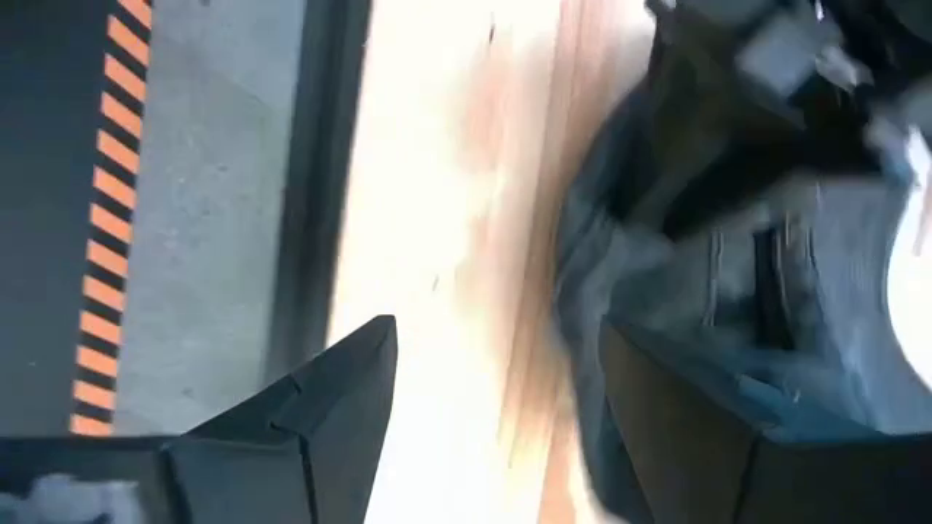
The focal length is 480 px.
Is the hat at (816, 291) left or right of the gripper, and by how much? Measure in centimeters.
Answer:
right: 14.8
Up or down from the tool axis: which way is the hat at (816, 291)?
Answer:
down
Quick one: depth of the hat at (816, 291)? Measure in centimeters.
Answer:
21.2
